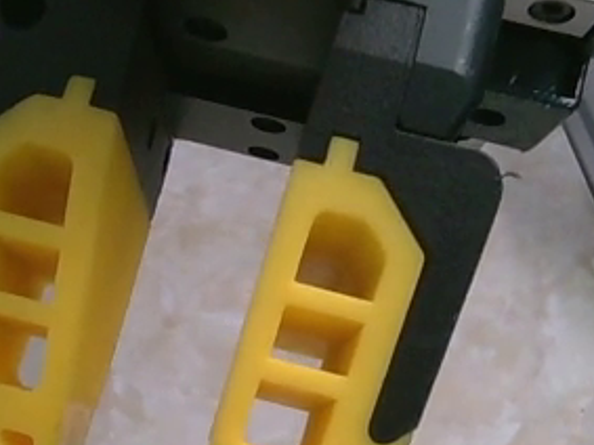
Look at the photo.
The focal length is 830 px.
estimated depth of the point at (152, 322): 47.3 cm
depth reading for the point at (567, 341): 44.4 cm
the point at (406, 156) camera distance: 10.8 cm
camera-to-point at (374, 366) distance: 10.9 cm
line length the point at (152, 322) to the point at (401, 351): 37.9 cm
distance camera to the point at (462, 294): 10.9 cm
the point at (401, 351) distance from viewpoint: 10.9 cm
